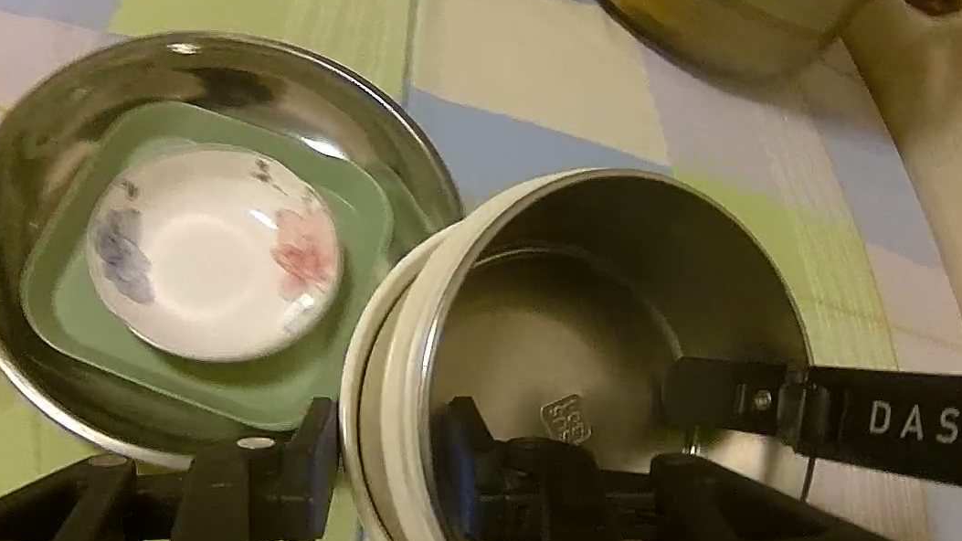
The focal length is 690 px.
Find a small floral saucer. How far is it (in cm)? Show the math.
Position in the image: (215, 252)
Edges: (87, 253), (342, 253)
Span in pixels = 342 − 87 = 255 px
True span ≈ 10.7 cm
Distance from the camera = focal length × true span / span in pixels = 690 × 10.7 / 255 = 29.0 cm
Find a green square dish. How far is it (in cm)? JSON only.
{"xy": [266, 393], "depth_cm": 26.0}
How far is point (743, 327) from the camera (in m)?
0.174
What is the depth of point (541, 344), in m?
0.190
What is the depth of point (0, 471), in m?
0.216
